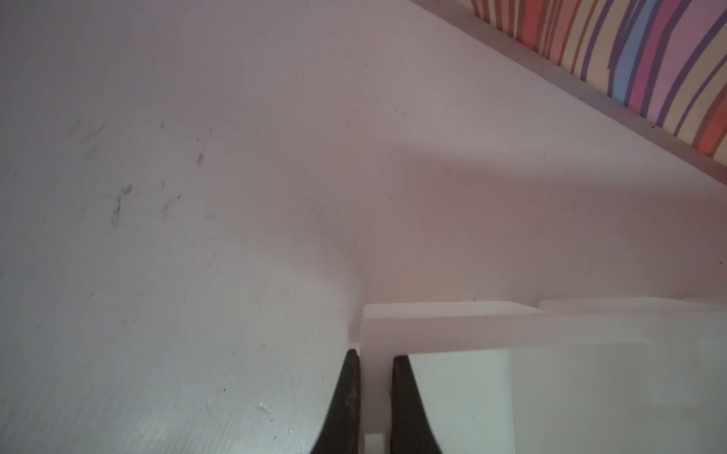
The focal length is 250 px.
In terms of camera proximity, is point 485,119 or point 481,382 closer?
point 481,382

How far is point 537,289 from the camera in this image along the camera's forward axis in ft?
0.577

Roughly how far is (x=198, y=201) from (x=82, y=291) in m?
0.075

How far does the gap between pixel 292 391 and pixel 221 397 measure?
40mm

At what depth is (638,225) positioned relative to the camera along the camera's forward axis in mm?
196

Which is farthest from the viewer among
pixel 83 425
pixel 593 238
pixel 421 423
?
pixel 593 238

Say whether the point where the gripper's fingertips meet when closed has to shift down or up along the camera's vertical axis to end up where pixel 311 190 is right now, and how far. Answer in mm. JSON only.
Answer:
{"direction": "up", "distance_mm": 70}

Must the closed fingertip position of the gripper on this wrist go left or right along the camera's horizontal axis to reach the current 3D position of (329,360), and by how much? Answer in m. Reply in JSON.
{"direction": "left", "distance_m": 0.021}

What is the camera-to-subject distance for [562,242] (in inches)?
7.22

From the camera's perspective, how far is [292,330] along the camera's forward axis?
0.507ft

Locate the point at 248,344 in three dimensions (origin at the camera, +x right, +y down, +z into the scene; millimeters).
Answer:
(-69, 67, 150)

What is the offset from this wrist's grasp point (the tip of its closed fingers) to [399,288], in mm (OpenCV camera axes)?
(23, -11, 72)

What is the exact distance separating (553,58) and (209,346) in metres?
0.331

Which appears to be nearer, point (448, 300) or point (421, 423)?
point (421, 423)

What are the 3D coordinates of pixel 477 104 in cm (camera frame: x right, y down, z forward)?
(8.2, -8.2, 18.7)

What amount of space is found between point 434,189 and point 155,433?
0.212m

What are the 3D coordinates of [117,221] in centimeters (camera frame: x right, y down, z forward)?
(-14.3, -0.1, 14.7)

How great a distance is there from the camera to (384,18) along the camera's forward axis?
0.602 ft

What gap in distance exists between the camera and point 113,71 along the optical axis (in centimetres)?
15.4

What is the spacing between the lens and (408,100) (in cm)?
18.0

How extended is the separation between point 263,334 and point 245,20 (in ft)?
0.621

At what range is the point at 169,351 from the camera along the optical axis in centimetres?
14.4

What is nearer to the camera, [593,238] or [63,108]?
[63,108]

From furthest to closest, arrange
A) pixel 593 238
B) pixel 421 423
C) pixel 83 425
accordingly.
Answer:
pixel 593 238
pixel 83 425
pixel 421 423

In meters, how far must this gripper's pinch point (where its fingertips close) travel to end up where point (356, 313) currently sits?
0.067

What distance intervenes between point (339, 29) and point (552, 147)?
0.579 ft

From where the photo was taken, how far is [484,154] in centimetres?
18.4
